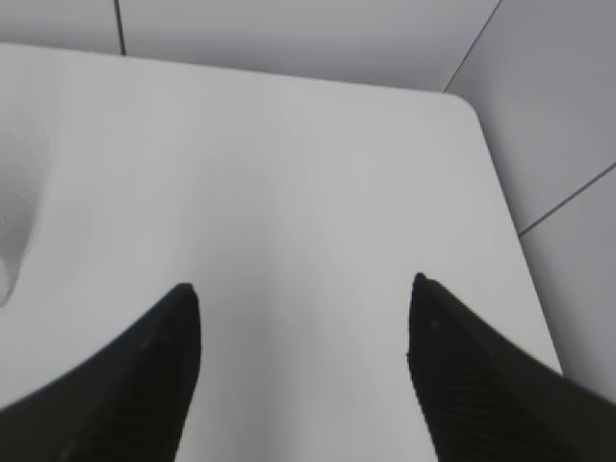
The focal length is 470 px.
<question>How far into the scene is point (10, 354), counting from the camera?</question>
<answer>12.4 in</answer>
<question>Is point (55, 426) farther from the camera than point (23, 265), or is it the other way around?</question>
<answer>point (23, 265)</answer>
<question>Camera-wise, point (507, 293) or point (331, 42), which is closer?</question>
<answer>point (507, 293)</answer>
